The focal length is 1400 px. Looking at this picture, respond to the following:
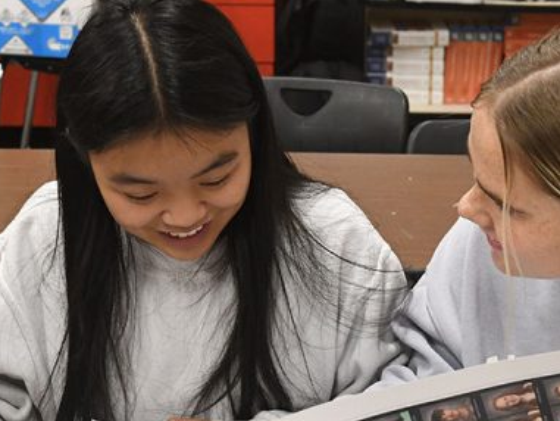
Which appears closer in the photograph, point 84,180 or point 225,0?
point 84,180

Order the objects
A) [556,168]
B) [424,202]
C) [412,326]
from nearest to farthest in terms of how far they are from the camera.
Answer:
[556,168]
[412,326]
[424,202]

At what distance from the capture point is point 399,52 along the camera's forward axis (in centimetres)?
466

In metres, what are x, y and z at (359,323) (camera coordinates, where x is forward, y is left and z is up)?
(1.47, -0.08, -0.12)

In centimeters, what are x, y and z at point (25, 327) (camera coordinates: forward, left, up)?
(143, 26, -12)

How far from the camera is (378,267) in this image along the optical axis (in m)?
1.48

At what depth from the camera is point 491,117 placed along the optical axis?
1.27 meters

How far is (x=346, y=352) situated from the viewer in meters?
1.48

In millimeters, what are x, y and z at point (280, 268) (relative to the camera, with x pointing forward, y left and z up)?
(1447, 0, -60)

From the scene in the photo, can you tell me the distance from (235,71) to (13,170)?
1.31m

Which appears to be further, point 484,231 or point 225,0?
point 225,0

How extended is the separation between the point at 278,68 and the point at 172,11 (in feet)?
11.2

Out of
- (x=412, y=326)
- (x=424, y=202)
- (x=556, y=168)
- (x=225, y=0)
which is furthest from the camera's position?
(x=225, y=0)

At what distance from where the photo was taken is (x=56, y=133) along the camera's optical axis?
4.50 feet

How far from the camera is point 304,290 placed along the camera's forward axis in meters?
1.46

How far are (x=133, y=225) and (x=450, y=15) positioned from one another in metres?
3.59

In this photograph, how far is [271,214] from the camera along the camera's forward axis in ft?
4.64

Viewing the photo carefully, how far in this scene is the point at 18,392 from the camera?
1.42 metres

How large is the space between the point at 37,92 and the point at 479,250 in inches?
135

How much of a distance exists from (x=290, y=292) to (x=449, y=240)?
17cm

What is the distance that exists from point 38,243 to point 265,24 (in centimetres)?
317

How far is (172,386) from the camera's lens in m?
1.47

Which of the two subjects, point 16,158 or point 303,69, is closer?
point 16,158
